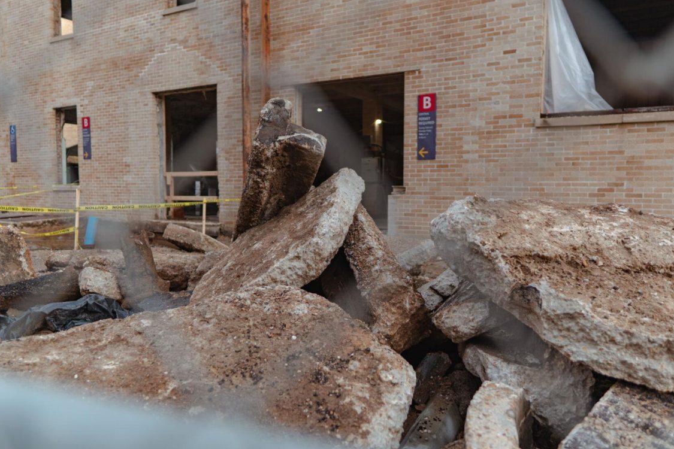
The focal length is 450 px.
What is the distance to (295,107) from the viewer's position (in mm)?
6581

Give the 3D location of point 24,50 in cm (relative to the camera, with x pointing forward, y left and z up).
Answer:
(171, 118, 66)

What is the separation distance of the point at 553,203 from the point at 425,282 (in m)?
0.96

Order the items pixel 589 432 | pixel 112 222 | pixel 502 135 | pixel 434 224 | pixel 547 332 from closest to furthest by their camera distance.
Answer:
pixel 589 432
pixel 547 332
pixel 434 224
pixel 502 135
pixel 112 222

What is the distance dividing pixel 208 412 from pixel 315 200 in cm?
163

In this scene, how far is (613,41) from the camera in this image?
299 inches

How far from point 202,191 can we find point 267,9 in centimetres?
553

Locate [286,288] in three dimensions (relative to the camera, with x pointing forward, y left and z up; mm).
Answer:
(1828, 206, -258)

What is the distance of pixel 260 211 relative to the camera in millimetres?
2995

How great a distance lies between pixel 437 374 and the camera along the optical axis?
6.92 feet

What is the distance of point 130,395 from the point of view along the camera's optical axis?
124cm

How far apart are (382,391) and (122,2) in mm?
2064

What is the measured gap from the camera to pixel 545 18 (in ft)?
15.7

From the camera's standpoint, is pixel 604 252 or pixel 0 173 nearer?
pixel 604 252

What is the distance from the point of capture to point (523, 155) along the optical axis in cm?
483

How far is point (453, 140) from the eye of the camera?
544 cm

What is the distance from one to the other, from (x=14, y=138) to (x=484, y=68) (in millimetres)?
4872

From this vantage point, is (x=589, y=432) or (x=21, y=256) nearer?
(x=589, y=432)

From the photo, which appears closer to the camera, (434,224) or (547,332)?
(547,332)

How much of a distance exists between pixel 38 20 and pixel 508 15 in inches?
185

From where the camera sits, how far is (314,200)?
8.84 ft

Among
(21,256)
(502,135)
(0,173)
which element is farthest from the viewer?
(0,173)

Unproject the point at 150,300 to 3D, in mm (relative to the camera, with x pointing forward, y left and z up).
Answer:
(3189, 1309, -532)
